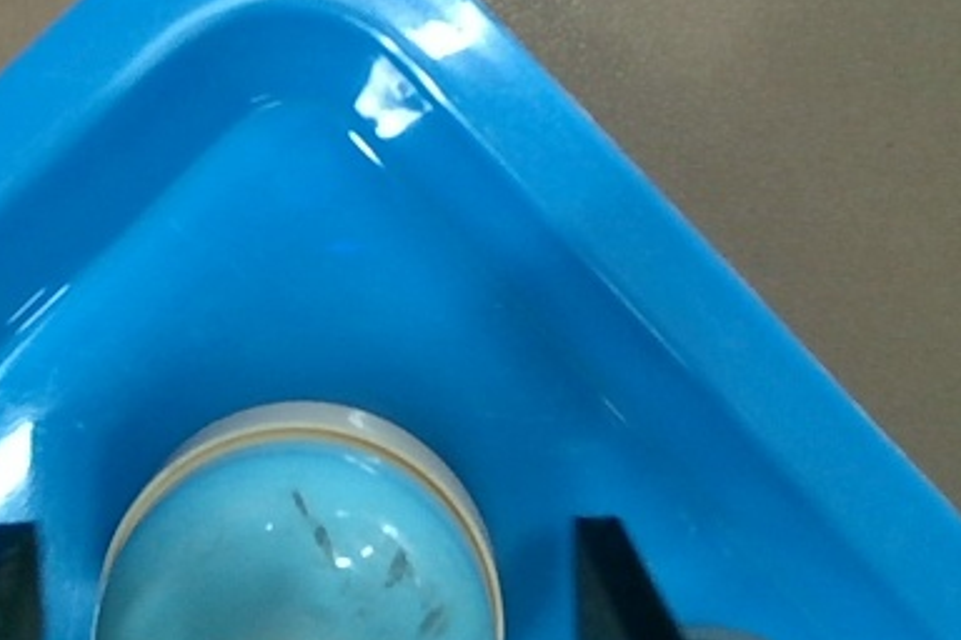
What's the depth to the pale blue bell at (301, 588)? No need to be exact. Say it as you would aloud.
thirteen centimetres
